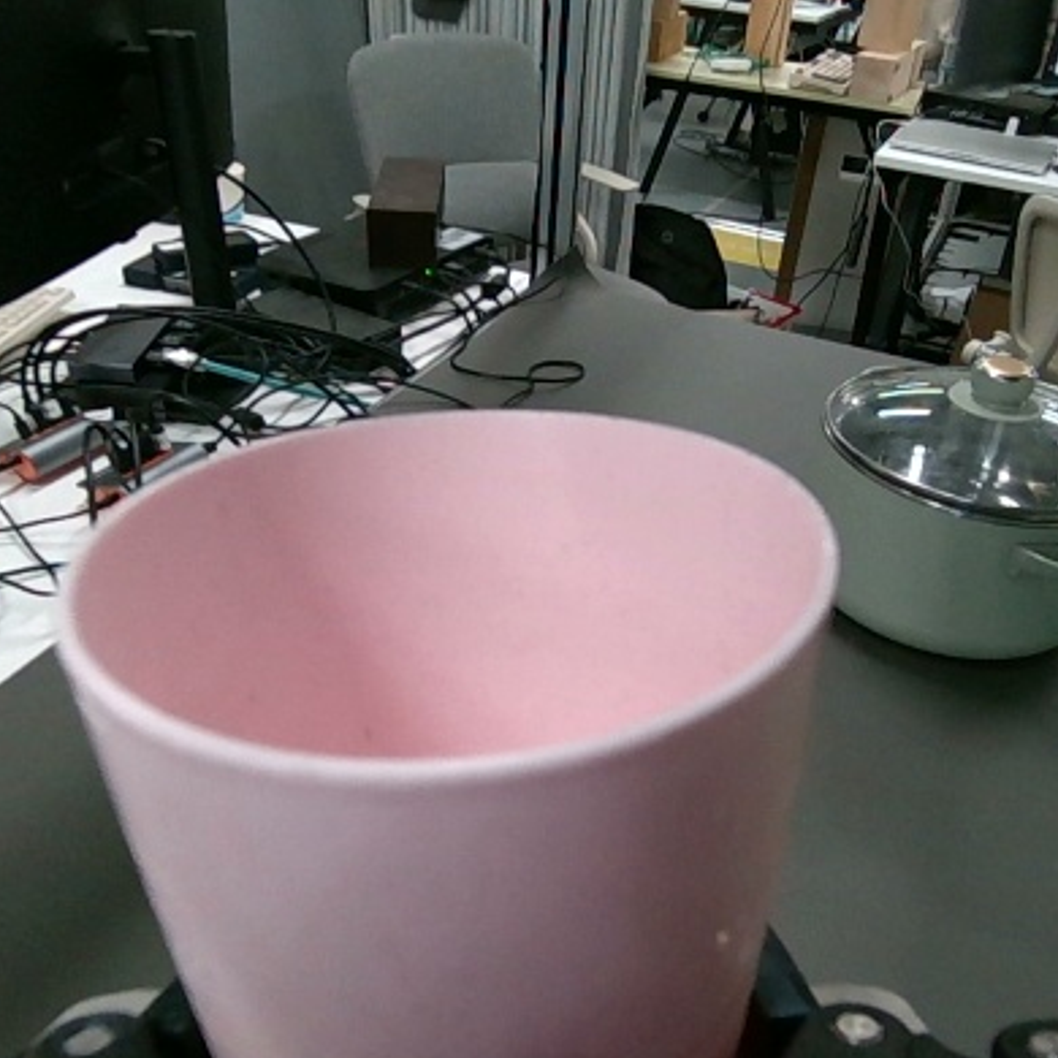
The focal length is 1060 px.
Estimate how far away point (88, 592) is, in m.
0.10
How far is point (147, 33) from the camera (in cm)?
91.0
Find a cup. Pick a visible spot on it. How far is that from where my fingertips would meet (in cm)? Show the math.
Where the fingertips would meet: at (506, 970), depth ≈ 16.4 cm
Cup: at (457, 779), depth ≈ 7.2 cm
Forward = object depth - fingertip depth = 7.2 - 16.4 = -9.2 cm
Right of the fingertips ≈ 0.2 cm
Down from the fingertips ≈ -4.8 cm
Total distance = sqrt(forward^2 + right^2 + down^2) = sqrt((-9.2)^2 + 0.2^2 + (-4.8)^2) = 10.4 cm
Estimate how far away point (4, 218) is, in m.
0.84
